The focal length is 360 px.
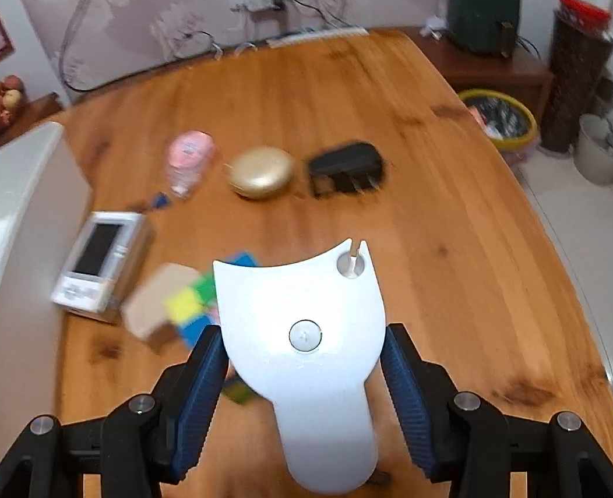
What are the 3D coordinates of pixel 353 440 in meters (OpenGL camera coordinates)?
(0.015, -0.059, -0.099)

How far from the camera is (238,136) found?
13.76 inches

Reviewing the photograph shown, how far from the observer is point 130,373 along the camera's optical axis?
0.219 m

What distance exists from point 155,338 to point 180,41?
128.6 cm

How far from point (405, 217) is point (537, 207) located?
108.7 centimetres

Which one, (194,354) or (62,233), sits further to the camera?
(62,233)

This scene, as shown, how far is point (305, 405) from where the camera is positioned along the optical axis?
0.339 ft

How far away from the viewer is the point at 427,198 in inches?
10.78

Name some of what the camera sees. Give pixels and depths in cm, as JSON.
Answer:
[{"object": "wooden table", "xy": [446, 248], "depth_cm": 24.6}]

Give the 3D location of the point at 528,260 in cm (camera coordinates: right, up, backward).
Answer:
(16.5, -0.9, -23.0)

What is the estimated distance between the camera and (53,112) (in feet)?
3.430

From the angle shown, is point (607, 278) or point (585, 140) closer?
point (607, 278)

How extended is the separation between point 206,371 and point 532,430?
8.7 centimetres

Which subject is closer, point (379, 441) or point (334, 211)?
point (379, 441)

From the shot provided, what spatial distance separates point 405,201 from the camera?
0.274 meters

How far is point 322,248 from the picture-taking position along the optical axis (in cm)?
25.9

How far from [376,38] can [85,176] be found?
43.5 cm

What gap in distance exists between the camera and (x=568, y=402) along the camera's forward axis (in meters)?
0.168
